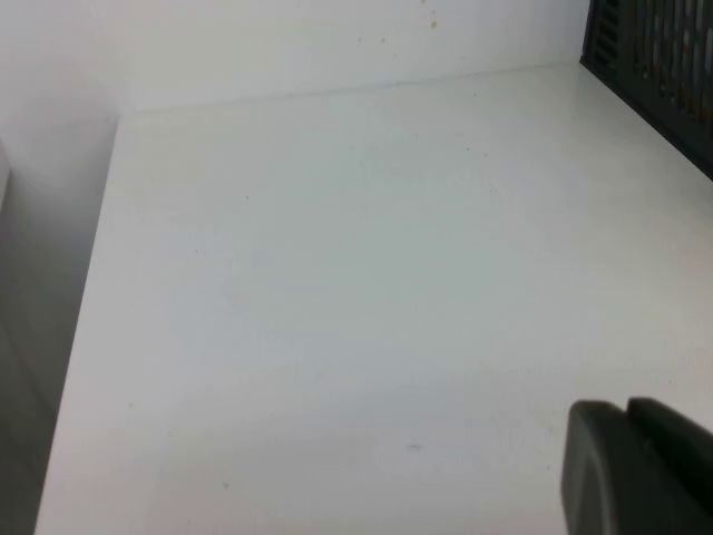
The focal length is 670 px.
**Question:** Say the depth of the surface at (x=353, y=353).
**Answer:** I'd say 34.2 cm.

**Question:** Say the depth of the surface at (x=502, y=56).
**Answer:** I'd say 58.9 cm.

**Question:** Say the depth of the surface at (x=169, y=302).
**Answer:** I'd say 37.6 cm.

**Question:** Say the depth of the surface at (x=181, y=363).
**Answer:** I'd say 34.0 cm.

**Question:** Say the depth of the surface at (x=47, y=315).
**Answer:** I'd say 66.9 cm.

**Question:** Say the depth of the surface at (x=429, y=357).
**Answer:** I'd say 33.8 cm.

